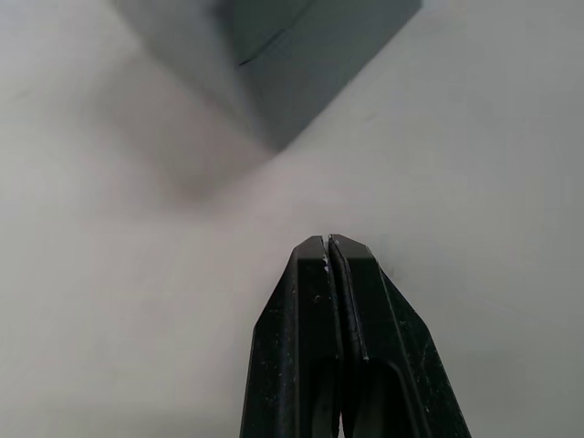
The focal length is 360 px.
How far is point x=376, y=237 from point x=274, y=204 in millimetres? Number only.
31
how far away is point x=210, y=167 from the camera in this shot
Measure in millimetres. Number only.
112
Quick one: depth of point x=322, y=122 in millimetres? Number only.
111
